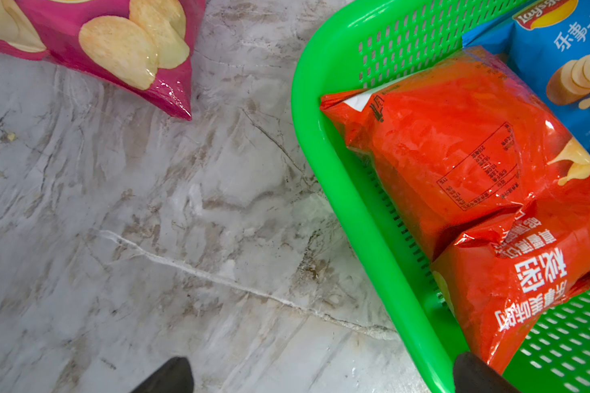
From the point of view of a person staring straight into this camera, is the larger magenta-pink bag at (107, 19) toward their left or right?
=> Right.
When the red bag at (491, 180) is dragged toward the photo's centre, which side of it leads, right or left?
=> Left.
